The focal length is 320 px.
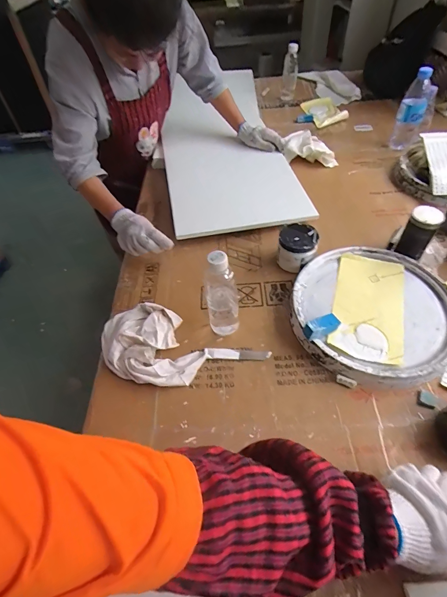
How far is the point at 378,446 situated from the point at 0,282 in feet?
5.91

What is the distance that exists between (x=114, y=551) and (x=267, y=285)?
0.56m

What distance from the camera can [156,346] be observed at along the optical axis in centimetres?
57.6

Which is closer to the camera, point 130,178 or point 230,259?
point 230,259

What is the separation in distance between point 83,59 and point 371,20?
1.51 meters

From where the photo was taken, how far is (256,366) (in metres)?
0.58

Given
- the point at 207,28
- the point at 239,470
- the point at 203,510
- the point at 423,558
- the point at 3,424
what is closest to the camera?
the point at 3,424

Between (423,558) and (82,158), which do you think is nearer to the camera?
(423,558)

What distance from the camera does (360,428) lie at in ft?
1.66

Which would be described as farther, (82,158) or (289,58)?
(289,58)

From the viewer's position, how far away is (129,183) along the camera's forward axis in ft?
3.50

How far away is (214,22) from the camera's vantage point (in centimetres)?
189.1

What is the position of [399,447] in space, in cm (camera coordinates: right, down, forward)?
(26.3, 22.2, 48.8)

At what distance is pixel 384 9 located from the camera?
1.45 metres

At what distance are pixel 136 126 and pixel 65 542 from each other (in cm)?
89.8

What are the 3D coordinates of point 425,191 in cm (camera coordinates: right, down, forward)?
(49.5, -26.2, 79.3)

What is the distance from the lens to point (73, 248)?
5.157 ft

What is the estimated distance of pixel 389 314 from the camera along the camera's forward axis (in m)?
0.60

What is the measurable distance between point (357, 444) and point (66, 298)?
147.6cm

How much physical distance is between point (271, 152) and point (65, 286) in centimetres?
116.9

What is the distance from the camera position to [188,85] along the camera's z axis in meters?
0.90

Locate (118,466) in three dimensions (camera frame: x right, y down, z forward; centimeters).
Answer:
(-6.5, 10.4, 20.3)

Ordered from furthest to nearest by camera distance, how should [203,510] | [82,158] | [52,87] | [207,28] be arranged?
[207,28] → [82,158] → [52,87] → [203,510]
